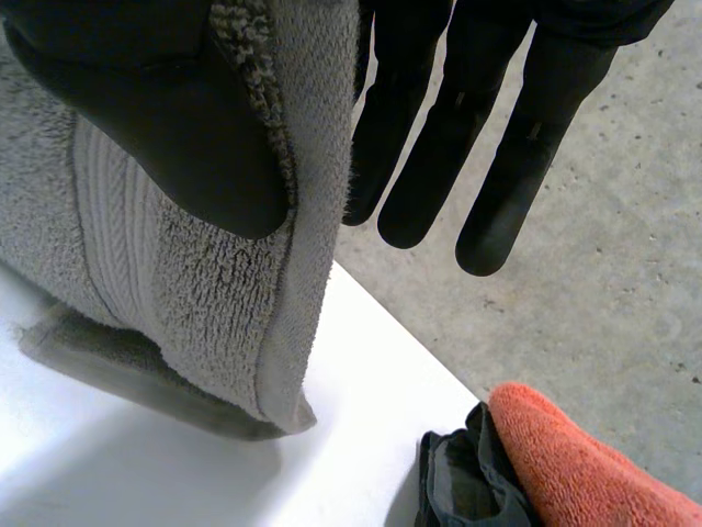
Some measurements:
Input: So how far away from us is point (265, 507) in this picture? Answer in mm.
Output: 239
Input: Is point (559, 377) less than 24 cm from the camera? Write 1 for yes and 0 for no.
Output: 0
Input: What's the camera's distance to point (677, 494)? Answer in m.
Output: 0.186
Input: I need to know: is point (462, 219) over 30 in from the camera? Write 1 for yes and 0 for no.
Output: 0
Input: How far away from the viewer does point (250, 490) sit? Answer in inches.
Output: 9.5
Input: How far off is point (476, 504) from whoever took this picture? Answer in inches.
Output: 9.0
